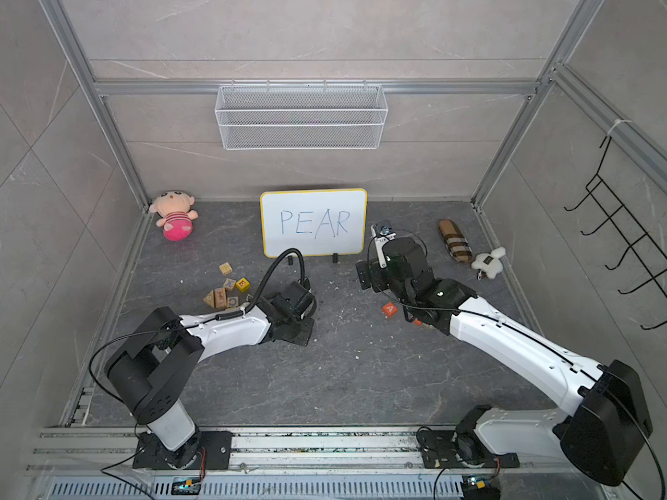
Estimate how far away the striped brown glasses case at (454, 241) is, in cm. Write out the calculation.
Endpoints: (441, 219), (467, 263)
Real span ≈ 16.7 cm
Span in pixels = √((467 - 441)² + (263 - 219)²) = 51 px
Focal length ≈ 350 px
Depth = focal length × real span / span in pixels = 350 × 16.7 / 51 = 114.6 cm
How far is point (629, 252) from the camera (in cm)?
70.4
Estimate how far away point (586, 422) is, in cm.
40.6
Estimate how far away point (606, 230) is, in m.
0.759
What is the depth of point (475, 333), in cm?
52.4
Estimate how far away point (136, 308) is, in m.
0.974
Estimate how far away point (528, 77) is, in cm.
93.9
